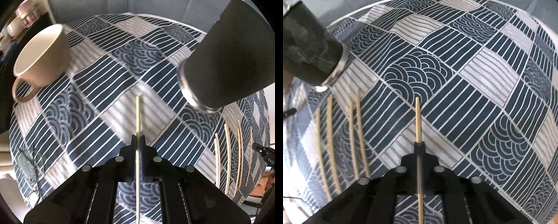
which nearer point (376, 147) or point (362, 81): point (376, 147)
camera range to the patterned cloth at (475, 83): 136 mm
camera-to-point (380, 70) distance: 159 mm
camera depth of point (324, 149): 145 mm
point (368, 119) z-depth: 144 mm
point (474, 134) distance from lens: 123 mm
